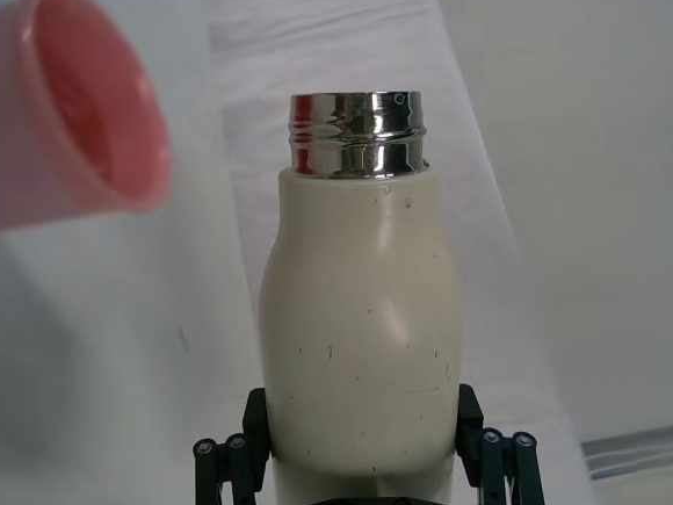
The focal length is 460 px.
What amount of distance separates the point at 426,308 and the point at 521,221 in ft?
2.35

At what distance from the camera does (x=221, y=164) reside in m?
0.50

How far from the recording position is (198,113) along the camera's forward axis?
1.556 ft

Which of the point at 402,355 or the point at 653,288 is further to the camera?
the point at 653,288

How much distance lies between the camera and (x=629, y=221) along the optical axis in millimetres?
747

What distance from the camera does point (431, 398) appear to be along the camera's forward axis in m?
0.13

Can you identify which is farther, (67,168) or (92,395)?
(92,395)

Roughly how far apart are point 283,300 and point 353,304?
2.1 centimetres

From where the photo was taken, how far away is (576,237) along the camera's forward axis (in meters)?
0.76

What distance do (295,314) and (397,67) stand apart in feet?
1.80

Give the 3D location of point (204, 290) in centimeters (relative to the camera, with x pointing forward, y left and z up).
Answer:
(37.9, 10.9, -3.2)

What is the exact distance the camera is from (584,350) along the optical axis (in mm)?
711

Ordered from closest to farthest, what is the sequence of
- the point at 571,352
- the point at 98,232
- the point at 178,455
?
the point at 98,232 → the point at 178,455 → the point at 571,352

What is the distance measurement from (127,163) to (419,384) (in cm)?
12.5

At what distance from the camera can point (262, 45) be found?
2.082 feet

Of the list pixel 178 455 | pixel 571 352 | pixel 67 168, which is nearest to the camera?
pixel 67 168

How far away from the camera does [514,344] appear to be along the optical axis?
0.50 metres

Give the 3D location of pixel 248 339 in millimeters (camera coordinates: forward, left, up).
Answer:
(459, 88, -87)

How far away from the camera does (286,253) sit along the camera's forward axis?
12.8cm

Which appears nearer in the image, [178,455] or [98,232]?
[98,232]

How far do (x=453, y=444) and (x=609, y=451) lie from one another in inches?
26.43

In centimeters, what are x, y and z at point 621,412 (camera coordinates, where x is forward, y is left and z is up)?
(67.8, -43.1, -24.3)

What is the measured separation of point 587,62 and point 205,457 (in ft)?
3.00
